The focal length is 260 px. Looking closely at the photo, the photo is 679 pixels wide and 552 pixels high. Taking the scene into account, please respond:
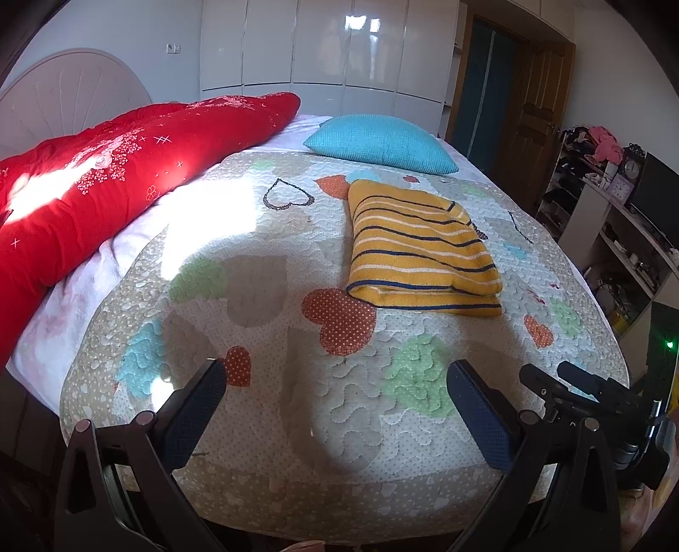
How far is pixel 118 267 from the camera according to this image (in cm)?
31.1

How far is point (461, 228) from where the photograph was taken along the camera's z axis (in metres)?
0.34

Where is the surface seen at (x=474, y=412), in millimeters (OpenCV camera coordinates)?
(52, 48, 80)

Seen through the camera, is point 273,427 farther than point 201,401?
Yes

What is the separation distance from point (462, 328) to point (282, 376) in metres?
0.21

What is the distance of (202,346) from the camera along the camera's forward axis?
0.24 m

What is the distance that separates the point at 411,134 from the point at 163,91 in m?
1.82

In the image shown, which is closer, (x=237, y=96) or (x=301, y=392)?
(x=301, y=392)

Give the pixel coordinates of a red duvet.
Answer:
[119,169]

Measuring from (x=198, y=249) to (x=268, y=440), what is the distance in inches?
11.50

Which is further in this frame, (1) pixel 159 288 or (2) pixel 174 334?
(1) pixel 159 288

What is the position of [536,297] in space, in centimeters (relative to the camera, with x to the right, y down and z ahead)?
(33.2, 2.3, 34.3)

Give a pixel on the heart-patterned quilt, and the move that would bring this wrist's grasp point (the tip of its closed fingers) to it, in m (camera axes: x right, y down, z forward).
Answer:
(297, 323), offset (-0.042, 0.008, 0.149)

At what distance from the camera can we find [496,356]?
0.26m

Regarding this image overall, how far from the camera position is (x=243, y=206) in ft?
1.51

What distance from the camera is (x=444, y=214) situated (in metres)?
0.37

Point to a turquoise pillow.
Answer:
(382, 144)

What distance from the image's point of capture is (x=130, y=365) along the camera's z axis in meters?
0.20

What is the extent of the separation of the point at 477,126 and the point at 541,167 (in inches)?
42.99

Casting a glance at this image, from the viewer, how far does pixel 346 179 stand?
57.3cm
